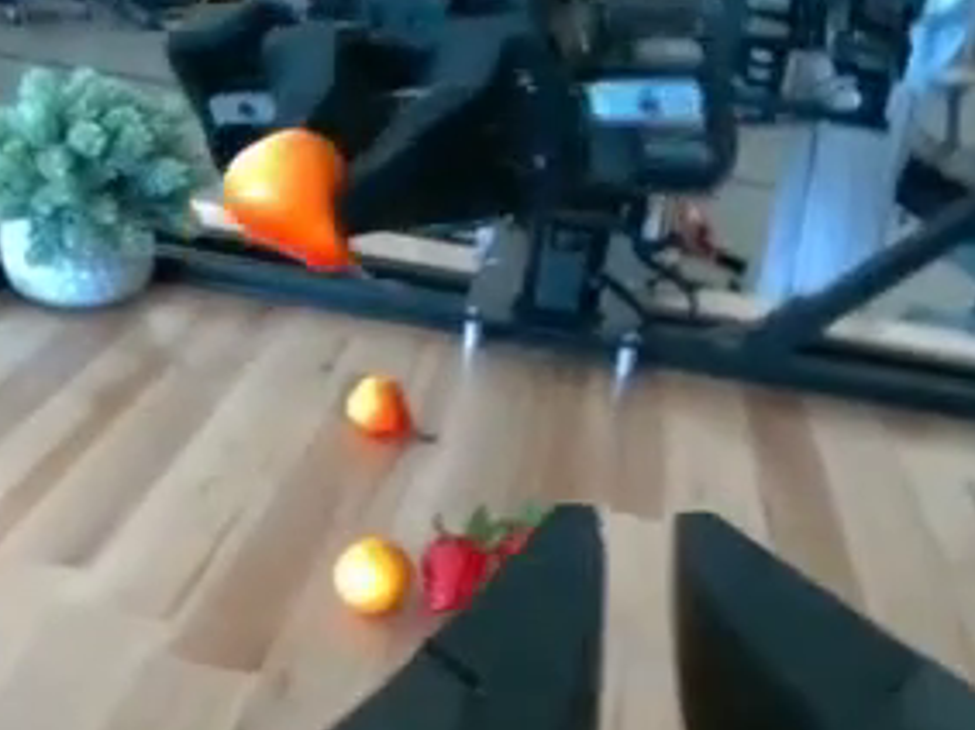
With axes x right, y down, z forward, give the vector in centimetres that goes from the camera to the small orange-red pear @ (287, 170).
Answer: -6.0, -5.2, 27.3
